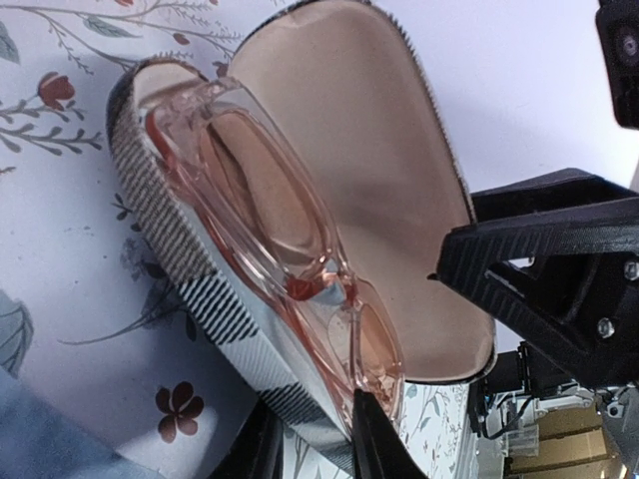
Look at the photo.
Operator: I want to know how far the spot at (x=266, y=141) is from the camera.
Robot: 8.8 centimeters
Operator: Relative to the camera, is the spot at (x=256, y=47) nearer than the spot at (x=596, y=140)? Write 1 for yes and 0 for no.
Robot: 1
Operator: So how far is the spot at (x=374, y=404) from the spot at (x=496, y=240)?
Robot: 5.6 centimeters
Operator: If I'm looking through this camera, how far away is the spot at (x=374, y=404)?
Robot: 8.1 centimeters
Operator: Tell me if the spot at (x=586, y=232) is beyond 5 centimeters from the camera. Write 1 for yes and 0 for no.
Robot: 1
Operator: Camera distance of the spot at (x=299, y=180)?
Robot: 9.9 centimeters
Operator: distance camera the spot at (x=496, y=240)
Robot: 8.7 centimeters
